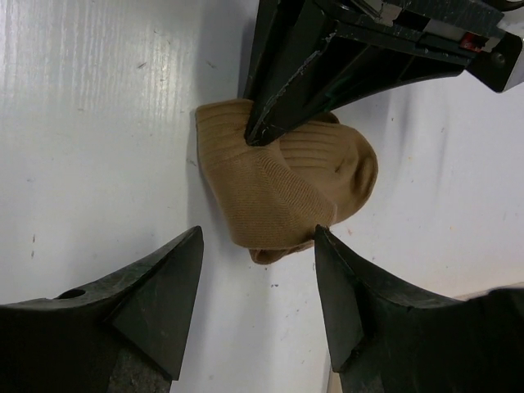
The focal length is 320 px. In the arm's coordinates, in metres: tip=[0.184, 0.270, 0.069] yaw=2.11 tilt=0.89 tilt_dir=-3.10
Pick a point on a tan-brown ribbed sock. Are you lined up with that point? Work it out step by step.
Tan-brown ribbed sock: at (300, 182)
Spot straight below the gripper: (225, 220)
Offset right in the picture ≈ 0.038 m
Offset up in the picture ≈ 0.020 m
Picture right, in the arm's axes = (cos(yaw), sin(yaw)) = (cos(2.11), sin(2.11)) = (-0.513, 0.858)
Picture up, in the arm's axes = (-sin(yaw), cos(yaw)) = (-0.858, -0.513)
Move = offset right · picture right + offset up · picture up = 0.038 · (-0.513, 0.858) + 0.020 · (-0.858, -0.513) = (-0.037, 0.022) m
New position = tip + move = (0.184, 0.270) + (-0.037, 0.022) = (0.147, 0.292) m
Length of the move = √((-0.037)² + 0.022²) = 0.043 m
Lined up (within 0.02 m)? 0.043 ≥ 0.02, so no
